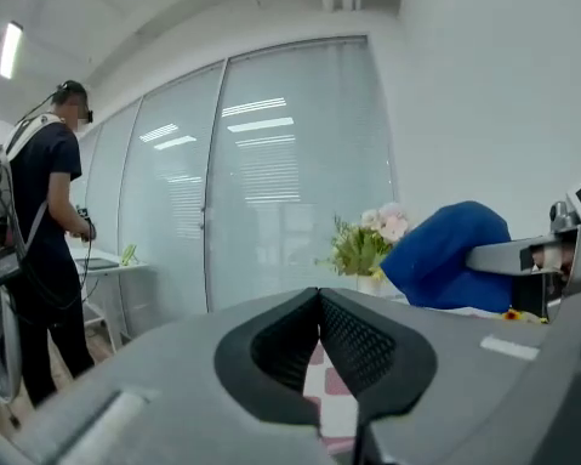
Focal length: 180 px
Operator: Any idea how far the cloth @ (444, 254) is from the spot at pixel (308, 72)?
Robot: 127.2 cm.
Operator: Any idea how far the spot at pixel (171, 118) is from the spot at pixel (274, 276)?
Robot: 143.2 cm.
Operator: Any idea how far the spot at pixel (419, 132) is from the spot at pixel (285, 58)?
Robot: 102.2 cm.
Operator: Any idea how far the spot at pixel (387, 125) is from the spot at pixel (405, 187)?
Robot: 35.5 cm.
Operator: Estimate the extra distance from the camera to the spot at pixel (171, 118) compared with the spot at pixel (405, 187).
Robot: 42.9 cm.
